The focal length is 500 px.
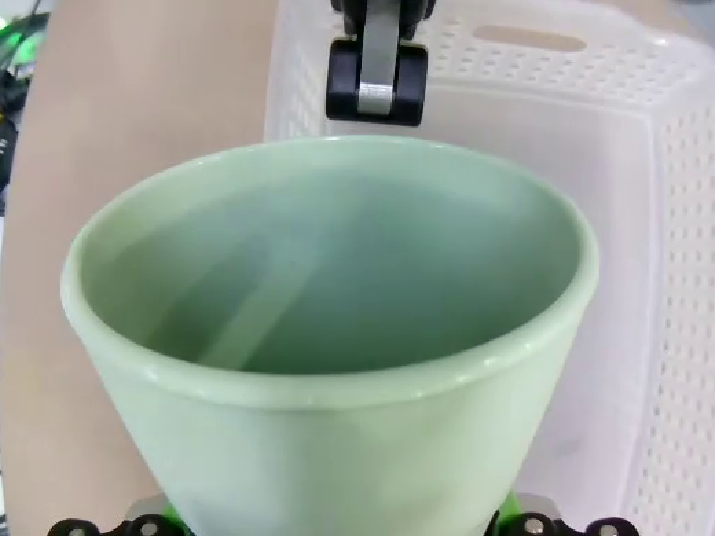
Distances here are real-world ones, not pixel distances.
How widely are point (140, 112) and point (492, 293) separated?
250mm

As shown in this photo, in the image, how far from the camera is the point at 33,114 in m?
0.27

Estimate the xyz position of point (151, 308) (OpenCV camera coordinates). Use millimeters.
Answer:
(-43, 8, 99)

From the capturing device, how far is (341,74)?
12.8cm

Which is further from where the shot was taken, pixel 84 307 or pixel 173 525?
pixel 173 525

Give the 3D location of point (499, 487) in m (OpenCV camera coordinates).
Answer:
(0.025, 0.037, 0.077)

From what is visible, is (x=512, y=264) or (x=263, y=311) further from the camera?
(x=263, y=311)

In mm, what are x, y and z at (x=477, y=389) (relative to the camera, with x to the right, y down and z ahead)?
(14, 14, 54)

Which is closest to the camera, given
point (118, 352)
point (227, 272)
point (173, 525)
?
point (118, 352)

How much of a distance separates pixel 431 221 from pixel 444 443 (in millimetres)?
64

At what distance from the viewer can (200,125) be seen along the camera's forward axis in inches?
10.63

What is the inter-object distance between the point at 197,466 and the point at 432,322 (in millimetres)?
73

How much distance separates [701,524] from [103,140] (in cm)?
38.0

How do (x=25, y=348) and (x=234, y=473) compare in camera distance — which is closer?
(x=234, y=473)

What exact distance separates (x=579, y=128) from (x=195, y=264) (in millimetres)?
242

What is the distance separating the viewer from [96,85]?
0.27 m

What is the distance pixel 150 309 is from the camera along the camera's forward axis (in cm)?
9.9

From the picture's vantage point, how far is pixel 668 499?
20.1 cm

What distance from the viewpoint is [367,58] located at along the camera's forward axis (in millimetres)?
125

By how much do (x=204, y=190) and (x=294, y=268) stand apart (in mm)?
30

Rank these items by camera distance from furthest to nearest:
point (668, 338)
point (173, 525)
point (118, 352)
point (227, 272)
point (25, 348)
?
1. point (25, 348)
2. point (668, 338)
3. point (227, 272)
4. point (173, 525)
5. point (118, 352)

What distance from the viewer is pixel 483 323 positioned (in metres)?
0.11

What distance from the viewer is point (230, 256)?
0.374 feet
